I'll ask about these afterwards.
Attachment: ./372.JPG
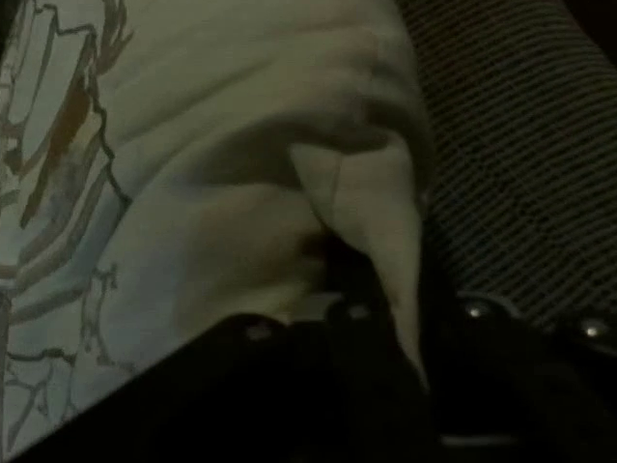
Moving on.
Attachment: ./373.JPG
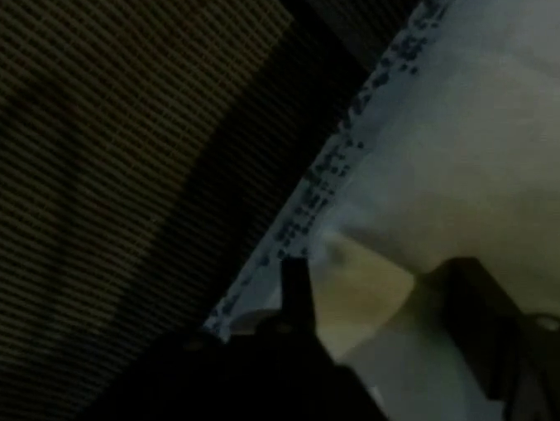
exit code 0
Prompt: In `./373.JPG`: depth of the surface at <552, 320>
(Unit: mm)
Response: 128 millimetres

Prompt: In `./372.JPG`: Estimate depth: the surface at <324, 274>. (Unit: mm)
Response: 152 millimetres

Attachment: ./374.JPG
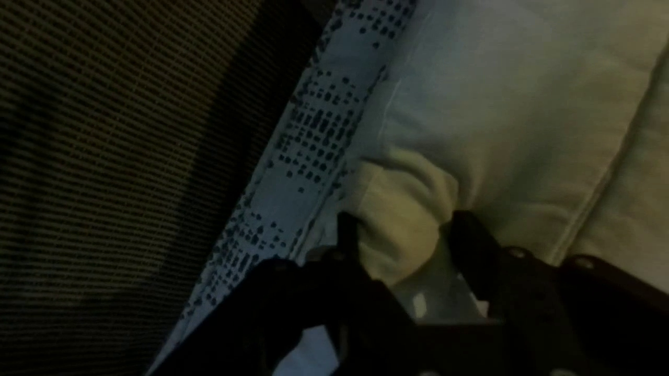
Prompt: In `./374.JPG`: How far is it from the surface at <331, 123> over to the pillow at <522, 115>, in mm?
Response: 143 millimetres

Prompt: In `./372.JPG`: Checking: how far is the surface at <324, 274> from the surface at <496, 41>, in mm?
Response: 240 millimetres

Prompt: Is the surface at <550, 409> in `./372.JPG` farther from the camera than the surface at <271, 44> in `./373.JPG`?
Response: Nope

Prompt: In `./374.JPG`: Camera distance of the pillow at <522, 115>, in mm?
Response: 152 millimetres

